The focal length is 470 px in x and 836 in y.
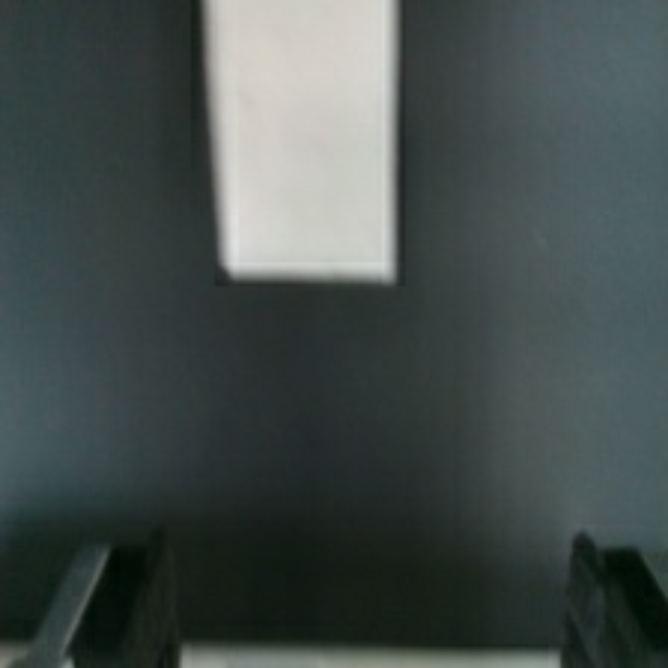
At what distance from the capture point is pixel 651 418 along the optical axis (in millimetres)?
126

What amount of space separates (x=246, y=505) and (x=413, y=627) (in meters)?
0.050

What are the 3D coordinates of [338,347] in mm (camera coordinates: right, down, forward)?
(0, 3, 119)

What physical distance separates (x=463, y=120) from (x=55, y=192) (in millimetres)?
97

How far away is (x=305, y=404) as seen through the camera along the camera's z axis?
121mm

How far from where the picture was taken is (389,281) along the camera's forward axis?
0.117 metres

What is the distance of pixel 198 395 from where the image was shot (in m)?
0.120

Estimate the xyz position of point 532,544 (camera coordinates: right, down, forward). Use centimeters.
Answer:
(5.3, 3.3, 13.0)

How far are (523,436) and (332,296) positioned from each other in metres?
0.055

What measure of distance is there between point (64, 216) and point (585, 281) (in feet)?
0.420

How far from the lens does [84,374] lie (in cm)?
11.8

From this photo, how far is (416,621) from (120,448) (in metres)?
0.083

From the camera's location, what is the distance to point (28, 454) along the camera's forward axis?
0.120 m

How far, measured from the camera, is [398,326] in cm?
11.9

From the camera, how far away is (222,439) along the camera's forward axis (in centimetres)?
12.2

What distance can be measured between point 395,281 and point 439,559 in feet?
0.151

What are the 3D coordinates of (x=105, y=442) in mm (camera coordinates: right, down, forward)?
(-59, 16, 121)

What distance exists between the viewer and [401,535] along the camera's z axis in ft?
0.420
